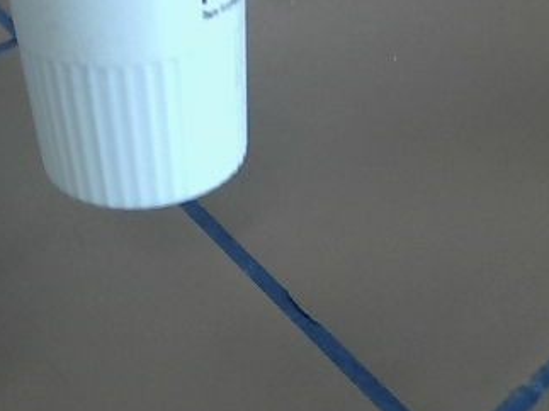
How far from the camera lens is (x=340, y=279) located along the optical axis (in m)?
0.428

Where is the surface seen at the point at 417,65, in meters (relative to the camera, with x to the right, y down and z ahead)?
(0.099, -0.098, 0.556)

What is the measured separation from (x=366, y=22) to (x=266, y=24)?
0.075 metres

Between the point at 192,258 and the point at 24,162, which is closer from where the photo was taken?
the point at 192,258

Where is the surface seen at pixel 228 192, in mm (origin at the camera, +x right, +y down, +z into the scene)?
(-27, -7, 467)

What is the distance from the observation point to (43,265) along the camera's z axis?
422 millimetres

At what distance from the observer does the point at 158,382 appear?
0.380m

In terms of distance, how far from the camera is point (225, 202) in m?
0.460

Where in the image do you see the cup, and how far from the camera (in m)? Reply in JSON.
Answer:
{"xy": [141, 46], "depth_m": 0.262}

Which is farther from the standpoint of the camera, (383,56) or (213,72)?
(383,56)

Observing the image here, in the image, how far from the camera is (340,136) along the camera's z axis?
0.503 meters

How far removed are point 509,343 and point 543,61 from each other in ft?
0.789

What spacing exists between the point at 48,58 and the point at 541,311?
283 mm

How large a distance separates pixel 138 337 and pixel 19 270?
79 millimetres

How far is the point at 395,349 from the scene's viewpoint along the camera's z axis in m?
0.402

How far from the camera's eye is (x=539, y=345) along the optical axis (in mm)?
409

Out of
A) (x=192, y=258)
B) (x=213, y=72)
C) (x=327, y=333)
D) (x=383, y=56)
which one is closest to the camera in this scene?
(x=213, y=72)

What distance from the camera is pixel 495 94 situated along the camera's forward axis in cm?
53.8
